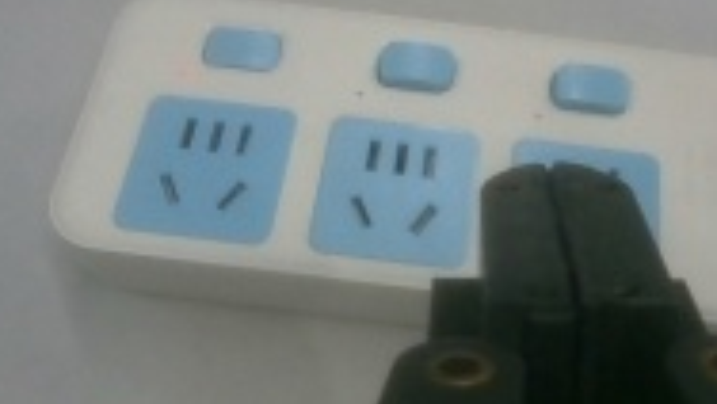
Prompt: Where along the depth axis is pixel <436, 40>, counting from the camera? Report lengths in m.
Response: 0.203 meters or so.

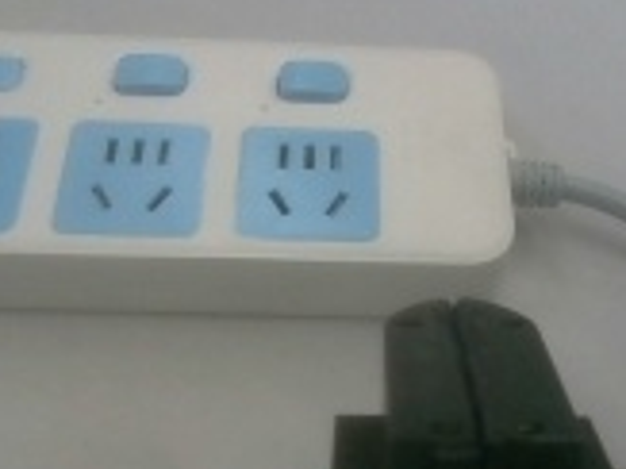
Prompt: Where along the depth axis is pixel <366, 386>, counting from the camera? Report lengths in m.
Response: 0.210 meters or so.

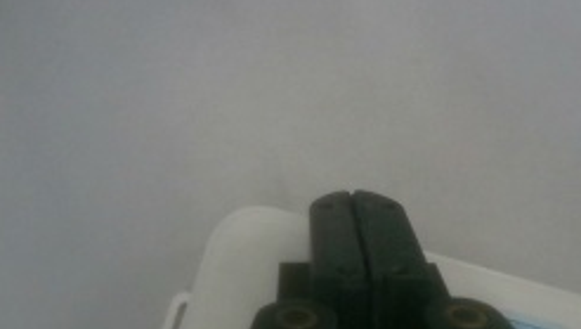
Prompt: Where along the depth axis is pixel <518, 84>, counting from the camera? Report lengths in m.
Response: 0.157 meters or so.

